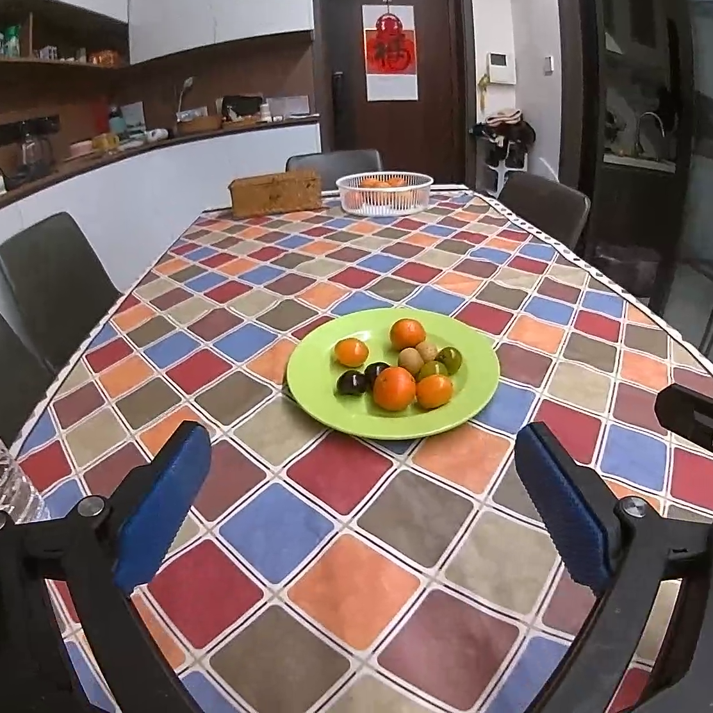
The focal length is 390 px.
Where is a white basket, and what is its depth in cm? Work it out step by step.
Location: (384, 195)
Edge pixels: (339, 195), (430, 192)
Size in pixels = sqrt((430 - 339)^2 + (195 - 192)^2) = 91 px
True size ≈ 23.3 cm
Distance from the camera = focal length * true size / size in pixels = 390 * 23.3 / 91 = 99.9 cm
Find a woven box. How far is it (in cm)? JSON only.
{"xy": [275, 193], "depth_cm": 102.4}
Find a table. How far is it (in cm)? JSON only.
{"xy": [302, 552], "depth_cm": 24.2}
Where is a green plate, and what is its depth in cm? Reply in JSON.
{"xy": [469, 393], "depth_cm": 36.6}
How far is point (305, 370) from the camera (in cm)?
40.6
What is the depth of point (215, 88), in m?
1.908
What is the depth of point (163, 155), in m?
1.805
